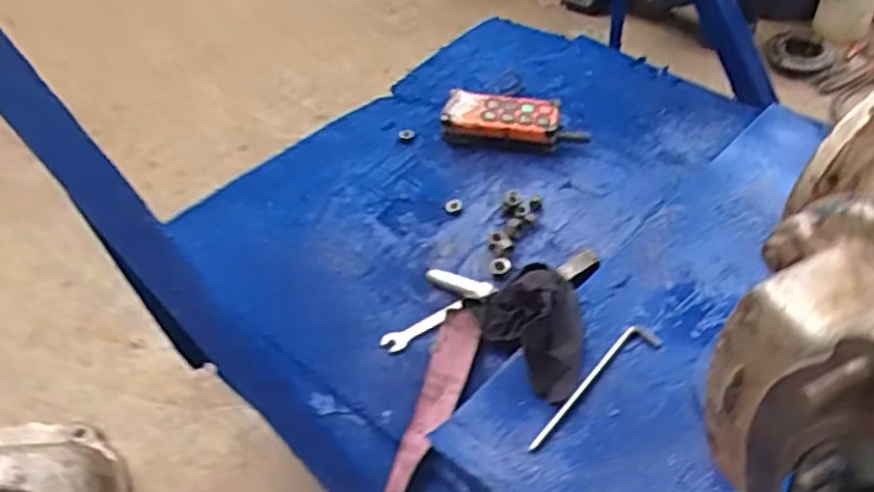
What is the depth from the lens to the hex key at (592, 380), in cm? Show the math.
Edges: (527, 449), (659, 338)
Actual span parallel to the image plane ~ 17.9 cm
Span in the image = sqrt((659 - 527)**2 + (449 - 338)**2) = 172 px
Focal length ~ 720 px
Depth = focal length * actual span / span in the image = 720 * 17.9 / 172 = 74.9 cm
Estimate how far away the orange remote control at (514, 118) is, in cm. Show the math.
Edges: (440, 123), (588, 135)
Actual span parallel to the image plane ~ 20.9 cm
Span in the image = sqrt((588 - 440)**2 + (135 - 123)**2) = 148 px
Depth = focal length * actual span / span in the image = 720 * 20.9 / 148 = 101.7 cm
